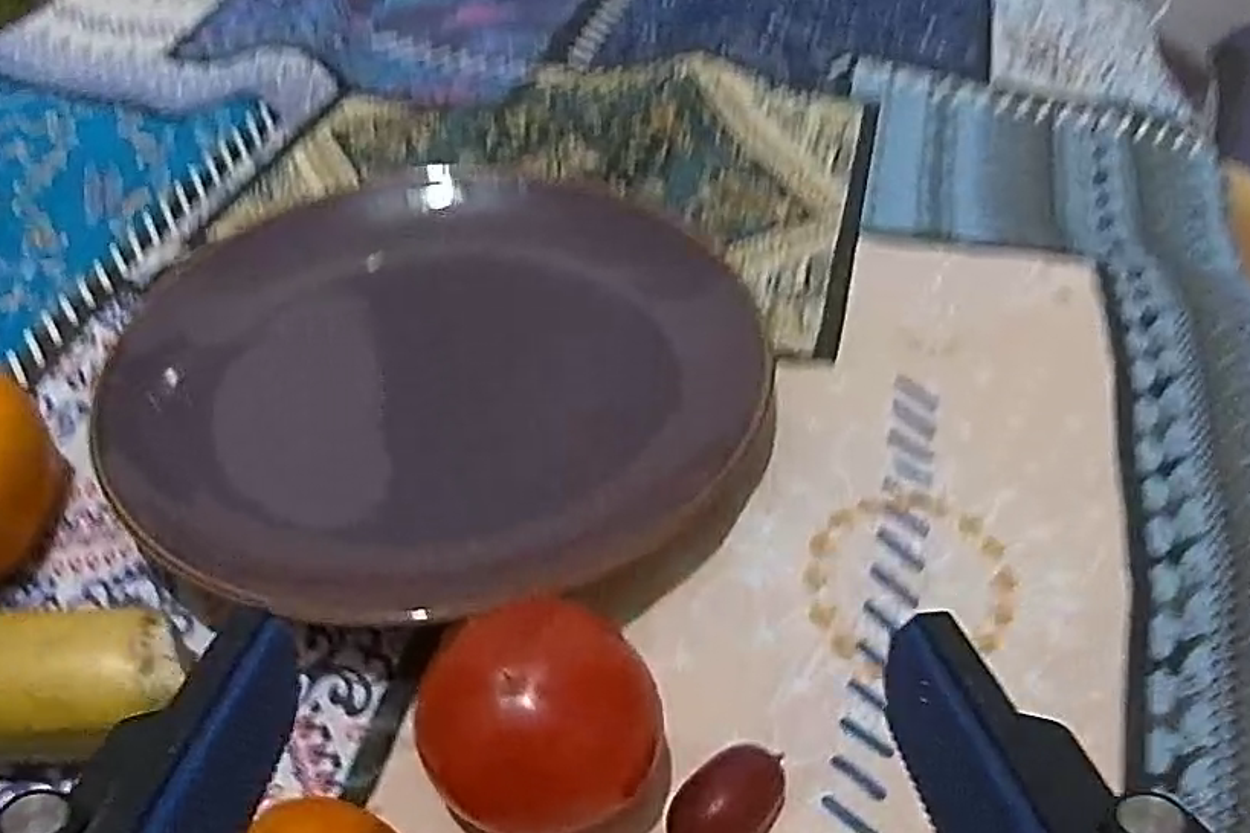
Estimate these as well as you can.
What depth direction, closer to the camera or farther from it, takes the plate seen at (431,395) to the red tomato seen at (541,719)?
A) farther
B) closer
B

From what you can see, is the red tomato seen at (541,719) too wide to fit between fingers opened to 3 in?
A) No
B) Yes
A

Which vertical direction in the frame gets the red tomato seen at (541,719) over to the plate seen at (431,395)?
A) down
B) up
B

If the camera stays put, does the plate seen at (431,395) need to go right or left to end up horizontally centred?
A) right
B) left
A

